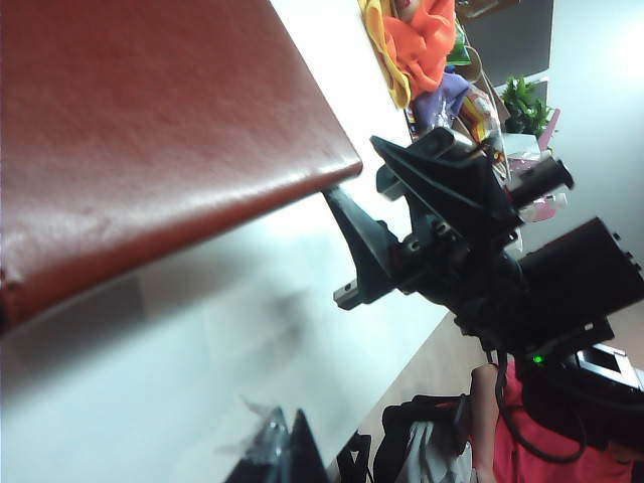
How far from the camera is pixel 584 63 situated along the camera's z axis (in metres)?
2.64

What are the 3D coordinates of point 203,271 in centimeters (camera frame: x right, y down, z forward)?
(-7.2, 1.6, 25.9)

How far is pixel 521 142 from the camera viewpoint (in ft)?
4.71

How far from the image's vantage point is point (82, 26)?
153mm

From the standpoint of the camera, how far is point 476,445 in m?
1.27

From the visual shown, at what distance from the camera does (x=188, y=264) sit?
250mm

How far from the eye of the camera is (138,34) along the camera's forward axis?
0.17 meters

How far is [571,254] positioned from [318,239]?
0.20m

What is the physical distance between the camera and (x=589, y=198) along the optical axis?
303.0 cm

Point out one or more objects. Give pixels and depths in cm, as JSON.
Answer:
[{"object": "red book", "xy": [152, 132], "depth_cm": 15.6}, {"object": "small plant", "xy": [523, 101], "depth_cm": 150.2}]

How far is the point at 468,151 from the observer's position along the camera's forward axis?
34.1 centimetres

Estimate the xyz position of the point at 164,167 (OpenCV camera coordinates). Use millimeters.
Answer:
(-55, -25, 153)

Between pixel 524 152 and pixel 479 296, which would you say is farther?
pixel 524 152

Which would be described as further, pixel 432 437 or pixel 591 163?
pixel 591 163

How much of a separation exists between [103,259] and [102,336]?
0.09 meters

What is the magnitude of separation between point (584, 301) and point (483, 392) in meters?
1.09

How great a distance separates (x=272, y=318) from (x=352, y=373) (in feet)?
0.42

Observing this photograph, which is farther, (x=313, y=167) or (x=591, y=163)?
(x=591, y=163)
